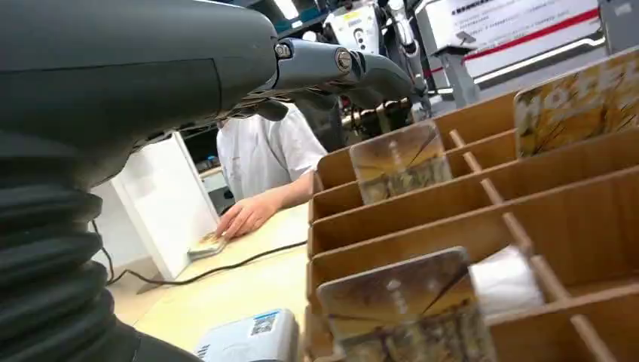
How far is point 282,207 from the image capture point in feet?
2.173

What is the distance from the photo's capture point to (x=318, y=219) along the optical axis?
18.7cm

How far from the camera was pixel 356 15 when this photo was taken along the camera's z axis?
5.581 feet

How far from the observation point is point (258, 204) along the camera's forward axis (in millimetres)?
616

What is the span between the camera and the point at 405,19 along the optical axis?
175.3 centimetres

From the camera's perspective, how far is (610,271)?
0.148 metres
